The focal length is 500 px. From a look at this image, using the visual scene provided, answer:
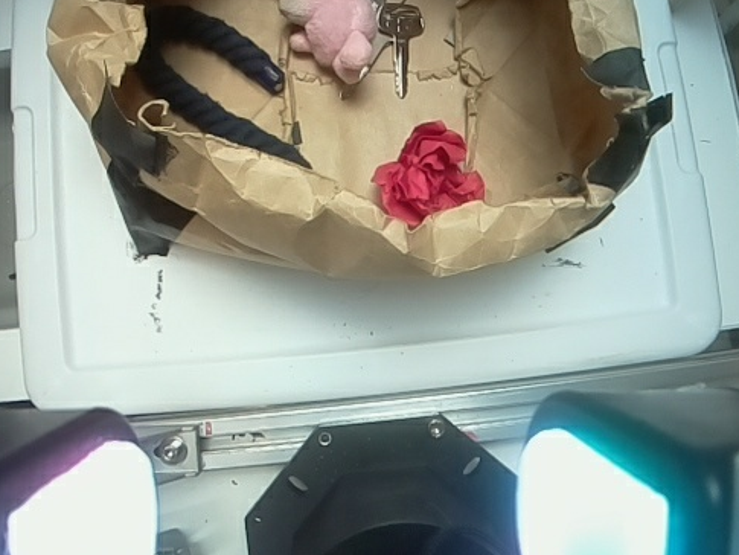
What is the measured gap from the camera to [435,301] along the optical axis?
31.8 cm

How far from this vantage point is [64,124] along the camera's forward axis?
0.988 feet

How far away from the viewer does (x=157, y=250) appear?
11.91 inches

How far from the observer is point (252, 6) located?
295mm

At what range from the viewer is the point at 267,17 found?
295mm
